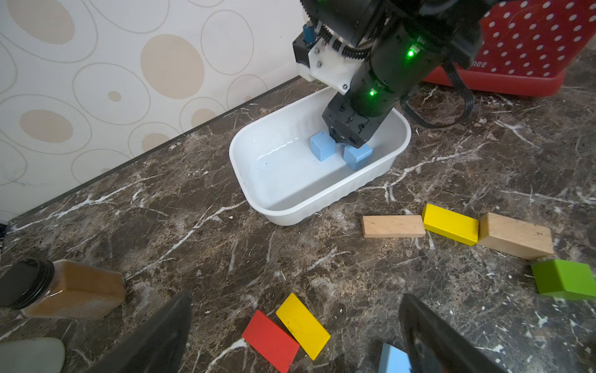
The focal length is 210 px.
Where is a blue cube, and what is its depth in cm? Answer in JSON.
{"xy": [321, 141], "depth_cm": 34.0}
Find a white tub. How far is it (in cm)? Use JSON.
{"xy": [290, 184], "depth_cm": 33.8}
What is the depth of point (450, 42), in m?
0.15
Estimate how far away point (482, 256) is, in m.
0.26
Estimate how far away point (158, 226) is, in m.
0.34
